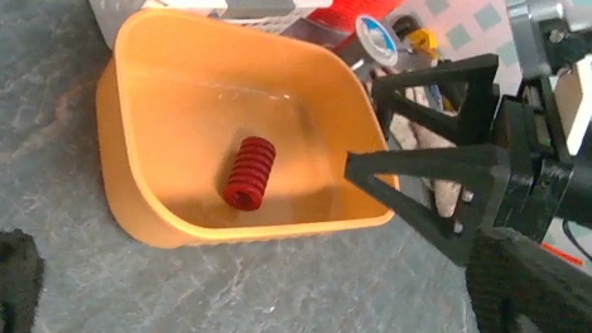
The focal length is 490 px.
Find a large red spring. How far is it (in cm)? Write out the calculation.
Location: (244, 191)
Endpoints: (239, 208), (262, 138)
Size in pixels = √((262 - 239)² + (208 - 138)²) = 74 px
Actual size ≈ 5.8 cm
Depth = focal length · actual size / size in pixels = 490 · 5.8 / 74 = 38.4 cm
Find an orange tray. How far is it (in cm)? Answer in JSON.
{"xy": [191, 83], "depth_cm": 41.9}
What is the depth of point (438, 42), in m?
0.75
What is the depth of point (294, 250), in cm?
40.0
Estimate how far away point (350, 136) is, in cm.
45.7
